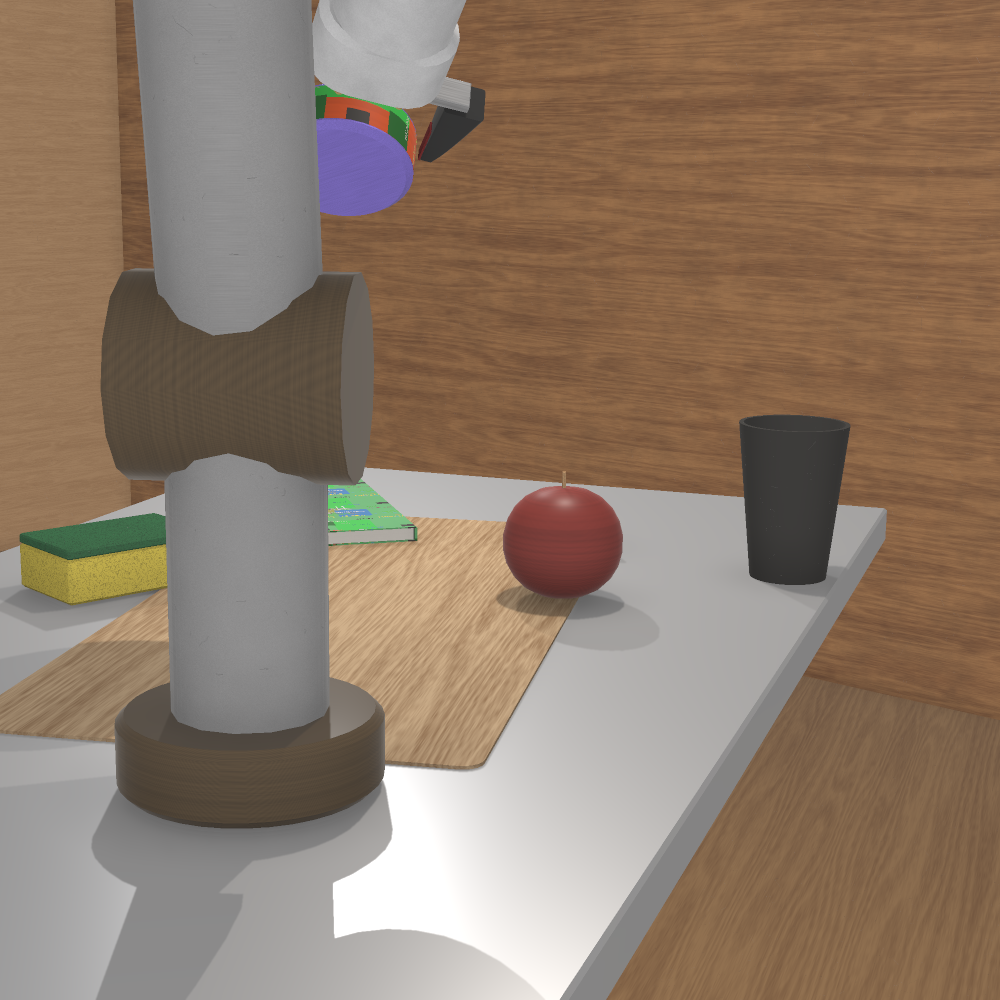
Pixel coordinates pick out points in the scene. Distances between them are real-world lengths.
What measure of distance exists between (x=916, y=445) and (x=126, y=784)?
2928 mm

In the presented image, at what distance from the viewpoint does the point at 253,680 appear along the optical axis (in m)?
0.748

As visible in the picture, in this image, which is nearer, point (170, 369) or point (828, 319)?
point (170, 369)

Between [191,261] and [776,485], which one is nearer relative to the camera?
[191,261]

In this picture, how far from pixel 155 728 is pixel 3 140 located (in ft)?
13.681

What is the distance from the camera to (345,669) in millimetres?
962

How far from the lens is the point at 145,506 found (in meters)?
1.391

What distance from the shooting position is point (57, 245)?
188.82 inches

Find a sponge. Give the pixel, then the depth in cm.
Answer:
(96, 559), 109.1 cm

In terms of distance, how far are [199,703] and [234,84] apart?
10.40 inches

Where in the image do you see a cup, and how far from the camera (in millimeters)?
[791, 494], 1148 millimeters

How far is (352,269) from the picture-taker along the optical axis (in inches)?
173.75

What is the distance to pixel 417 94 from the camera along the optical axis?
93.9cm

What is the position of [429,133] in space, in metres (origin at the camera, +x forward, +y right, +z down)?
(0.997, -0.041, -0.211)

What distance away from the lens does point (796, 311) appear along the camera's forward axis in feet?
11.894

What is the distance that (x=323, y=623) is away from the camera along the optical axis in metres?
0.769

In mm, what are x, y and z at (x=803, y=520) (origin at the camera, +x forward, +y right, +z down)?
(1153, 202, 14)

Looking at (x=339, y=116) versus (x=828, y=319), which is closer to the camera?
(x=339, y=116)

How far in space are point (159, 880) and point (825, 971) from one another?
74.13 inches
